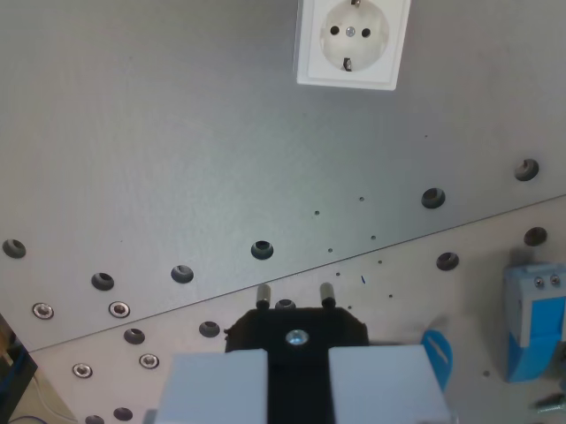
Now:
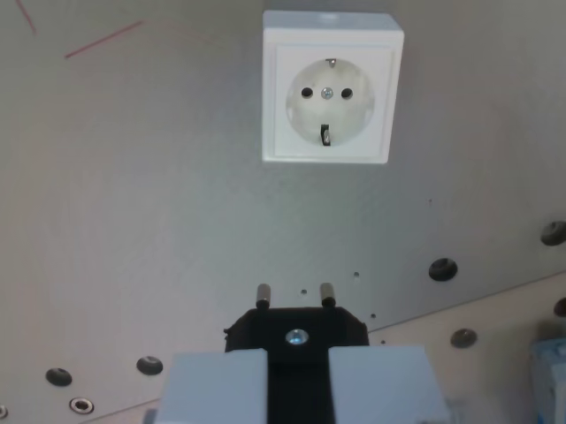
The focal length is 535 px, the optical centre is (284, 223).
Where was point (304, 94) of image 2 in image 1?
[332, 32]
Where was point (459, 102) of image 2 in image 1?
[453, 52]
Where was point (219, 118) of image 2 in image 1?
[259, 55]
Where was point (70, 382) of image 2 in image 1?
[111, 286]
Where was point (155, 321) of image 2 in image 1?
[190, 234]
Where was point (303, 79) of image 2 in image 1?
[333, 17]
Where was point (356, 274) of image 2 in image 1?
[361, 199]
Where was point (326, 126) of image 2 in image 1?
[348, 59]
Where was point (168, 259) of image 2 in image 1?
[206, 177]
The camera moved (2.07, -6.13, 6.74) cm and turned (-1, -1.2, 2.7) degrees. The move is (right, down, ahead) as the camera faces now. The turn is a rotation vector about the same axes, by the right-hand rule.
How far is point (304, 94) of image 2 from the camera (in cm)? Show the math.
Match in image 1: (332, 32)
Lens distortion: small
Corrected for the turn = (332, 32) rotated by (1, 1.2, -2.7) degrees = (334, 19)
Disparity in y = 19 - 94 = -75 px
Pixels from centre = 19 - 223 = -204 px
Depth = (focal length * move down - pixels from centre * move ahead) / disparity = (535 * (-6.13) - (-204) * 6.74) / (-75) = (-3279.55 - (-1374.96)) / (-75) = -1904.59 / (-75) = 25.4 cm
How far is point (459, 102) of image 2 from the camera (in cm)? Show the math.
Match in image 1: (453, 52)
Lens distortion: small
Corrected for the turn = (453, 52) rotated by (1, 1.2, -2.7) degrees = (458, 32)
Disparity in y = 32 - 102 = -70 px
Pixels from centre = 32 - 223 = -191 px
Depth = (focal length * move down - pixels from centre * move ahead) / disparity = (535 * (-6.13) - (-191) * 6.74) / (-70) = (-3279.55 - (-1287.34)) / (-70) = -1992.21 / (-70) = 28.5 cm
